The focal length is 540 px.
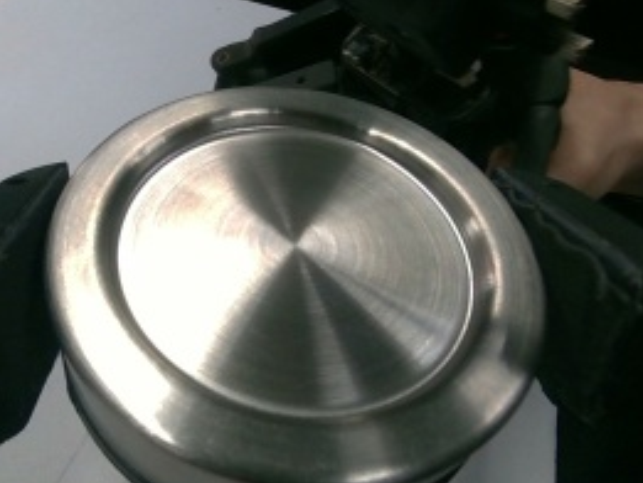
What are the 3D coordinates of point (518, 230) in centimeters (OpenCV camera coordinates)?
(3.2, -0.2, 9.4)

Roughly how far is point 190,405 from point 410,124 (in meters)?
0.067

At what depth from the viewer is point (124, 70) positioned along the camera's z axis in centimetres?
40.4

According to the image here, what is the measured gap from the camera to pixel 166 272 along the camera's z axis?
79 mm

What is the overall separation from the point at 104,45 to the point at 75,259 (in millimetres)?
409

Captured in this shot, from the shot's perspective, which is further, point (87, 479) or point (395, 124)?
point (87, 479)

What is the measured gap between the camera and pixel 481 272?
0.090m

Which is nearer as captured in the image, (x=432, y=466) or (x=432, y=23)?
(x=432, y=466)

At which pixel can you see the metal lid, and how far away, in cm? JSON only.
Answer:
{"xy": [294, 292], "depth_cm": 8.2}

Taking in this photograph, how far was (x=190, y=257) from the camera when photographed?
8.2cm

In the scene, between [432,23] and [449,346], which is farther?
[432,23]

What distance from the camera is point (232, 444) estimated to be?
65mm

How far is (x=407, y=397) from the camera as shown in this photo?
0.074 meters

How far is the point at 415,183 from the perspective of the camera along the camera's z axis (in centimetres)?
9.9

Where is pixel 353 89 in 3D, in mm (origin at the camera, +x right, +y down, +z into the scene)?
(9, -46, 165)

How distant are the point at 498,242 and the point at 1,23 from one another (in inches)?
18.72

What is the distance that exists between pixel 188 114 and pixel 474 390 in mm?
66

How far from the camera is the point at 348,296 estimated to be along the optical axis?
0.083 meters
